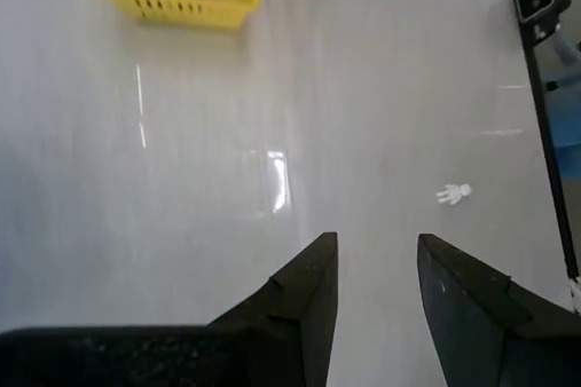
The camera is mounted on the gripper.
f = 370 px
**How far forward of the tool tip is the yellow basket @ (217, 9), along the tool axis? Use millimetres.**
208 millimeters

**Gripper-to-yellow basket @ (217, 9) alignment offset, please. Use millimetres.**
left 107 millimeters, up 85 millimeters

